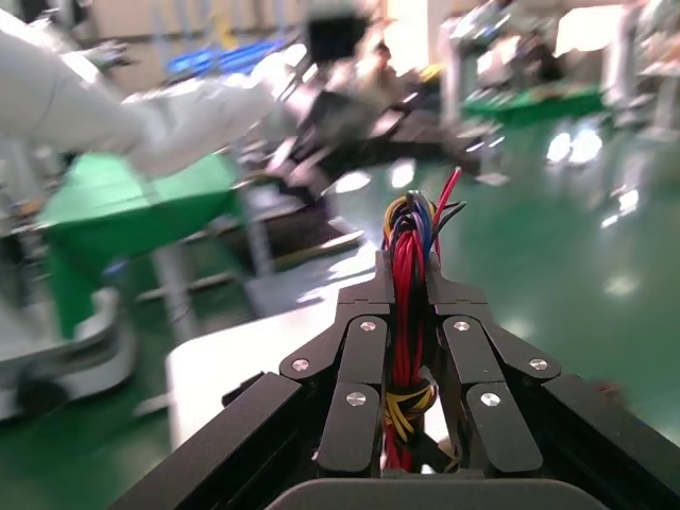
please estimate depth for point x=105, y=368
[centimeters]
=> The camera is 203.6 cm from point x=105, y=368.
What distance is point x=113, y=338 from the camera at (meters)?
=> Maybe 2.062 m.
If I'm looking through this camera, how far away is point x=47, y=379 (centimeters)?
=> It's roughly 195.2 cm from the lens.
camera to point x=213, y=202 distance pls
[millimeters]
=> It's roughly 1509 mm from the lens.
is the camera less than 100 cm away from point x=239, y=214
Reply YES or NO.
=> NO
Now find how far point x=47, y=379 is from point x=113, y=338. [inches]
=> I'd say 10.9 in.
